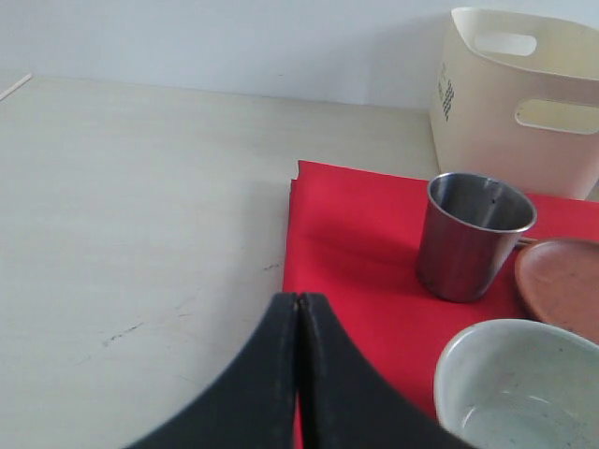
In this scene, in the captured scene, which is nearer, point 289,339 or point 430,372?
point 289,339

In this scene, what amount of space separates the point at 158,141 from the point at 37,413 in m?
0.33

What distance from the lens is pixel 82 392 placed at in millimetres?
284

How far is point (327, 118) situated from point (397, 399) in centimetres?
57.9

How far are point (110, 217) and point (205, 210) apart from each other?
0.08 m

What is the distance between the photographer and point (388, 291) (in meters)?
0.37

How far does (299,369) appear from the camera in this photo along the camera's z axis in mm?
99

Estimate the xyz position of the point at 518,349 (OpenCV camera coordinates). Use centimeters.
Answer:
(13.4, 8.8, 28.1)

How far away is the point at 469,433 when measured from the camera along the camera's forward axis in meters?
0.28

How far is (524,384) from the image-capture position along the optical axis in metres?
0.29

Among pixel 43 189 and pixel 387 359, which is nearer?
pixel 387 359

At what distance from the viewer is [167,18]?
61.2 cm

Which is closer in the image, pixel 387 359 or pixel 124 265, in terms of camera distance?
pixel 387 359

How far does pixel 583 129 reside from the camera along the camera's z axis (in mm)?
543

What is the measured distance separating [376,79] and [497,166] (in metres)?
0.25

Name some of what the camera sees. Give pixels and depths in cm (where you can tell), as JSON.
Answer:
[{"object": "cream bin", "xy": [524, 103]}, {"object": "cup", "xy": [473, 234], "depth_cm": 31.5}]

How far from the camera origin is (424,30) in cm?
61.5

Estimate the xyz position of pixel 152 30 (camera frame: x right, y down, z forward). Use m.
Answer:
(-0.195, -0.232, 0.622)
